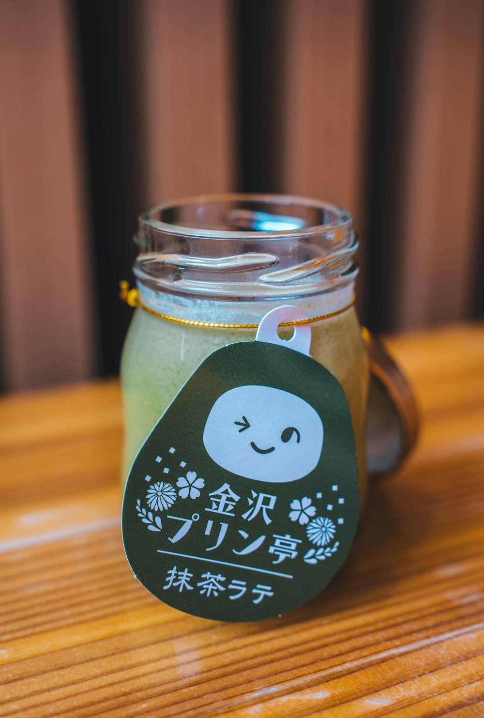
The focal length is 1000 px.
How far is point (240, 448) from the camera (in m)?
0.221
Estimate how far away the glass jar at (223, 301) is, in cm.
22.7
